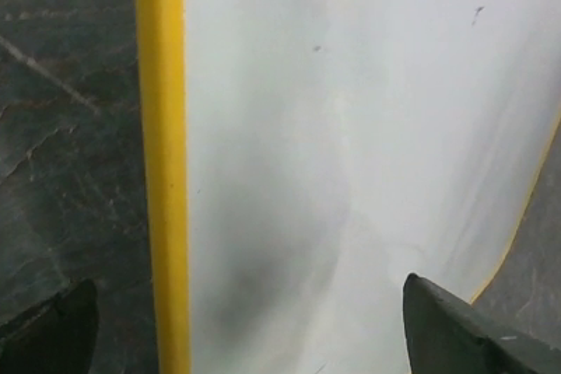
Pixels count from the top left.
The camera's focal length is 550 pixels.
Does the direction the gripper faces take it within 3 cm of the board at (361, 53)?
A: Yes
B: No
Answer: B
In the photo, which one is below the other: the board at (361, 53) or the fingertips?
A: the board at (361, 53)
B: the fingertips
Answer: B
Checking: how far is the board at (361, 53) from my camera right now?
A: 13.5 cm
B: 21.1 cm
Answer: A
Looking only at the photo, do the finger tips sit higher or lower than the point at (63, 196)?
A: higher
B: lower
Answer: B
